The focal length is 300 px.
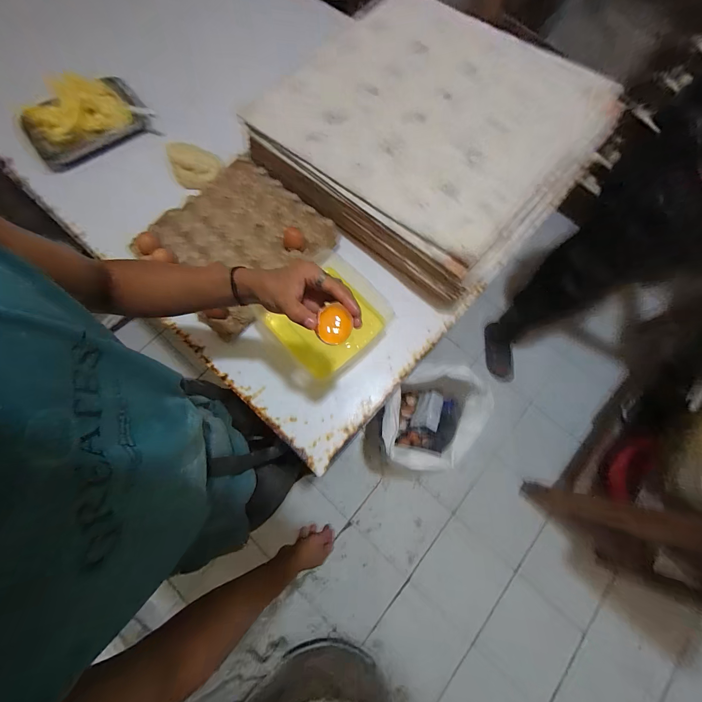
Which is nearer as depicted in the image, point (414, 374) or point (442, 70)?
point (442, 70)

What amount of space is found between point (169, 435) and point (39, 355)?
0.509 feet

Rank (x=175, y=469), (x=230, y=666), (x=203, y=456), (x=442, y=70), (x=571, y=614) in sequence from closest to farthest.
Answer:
1. (x=175, y=469)
2. (x=203, y=456)
3. (x=442, y=70)
4. (x=230, y=666)
5. (x=571, y=614)

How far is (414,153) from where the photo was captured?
59.8 centimetres

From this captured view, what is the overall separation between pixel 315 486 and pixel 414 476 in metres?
0.408

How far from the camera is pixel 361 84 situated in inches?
26.08

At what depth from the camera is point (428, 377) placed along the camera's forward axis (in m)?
0.916

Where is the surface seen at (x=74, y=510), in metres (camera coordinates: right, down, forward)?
(-0.185, 0.107, 0.202)

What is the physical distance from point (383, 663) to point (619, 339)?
165.8 centimetres

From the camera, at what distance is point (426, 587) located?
1114 mm

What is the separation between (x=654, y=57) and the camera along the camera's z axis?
1.171 meters

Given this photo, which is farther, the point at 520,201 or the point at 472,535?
the point at 472,535

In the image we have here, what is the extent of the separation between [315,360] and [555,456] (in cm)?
119.5

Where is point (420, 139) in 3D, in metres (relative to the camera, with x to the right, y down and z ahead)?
(0.140, -0.423, 0.604)

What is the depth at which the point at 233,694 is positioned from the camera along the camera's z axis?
0.982 meters

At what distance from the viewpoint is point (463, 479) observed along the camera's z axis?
1.211m

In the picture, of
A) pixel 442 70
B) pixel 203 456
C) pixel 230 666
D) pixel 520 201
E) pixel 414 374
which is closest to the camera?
pixel 203 456

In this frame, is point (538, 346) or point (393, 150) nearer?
point (393, 150)

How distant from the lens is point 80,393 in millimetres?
232

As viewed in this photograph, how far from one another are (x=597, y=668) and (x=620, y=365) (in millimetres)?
1126

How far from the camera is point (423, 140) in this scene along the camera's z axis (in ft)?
1.978

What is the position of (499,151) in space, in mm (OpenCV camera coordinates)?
(290, -388, 588)

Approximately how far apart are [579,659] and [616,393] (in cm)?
99.4
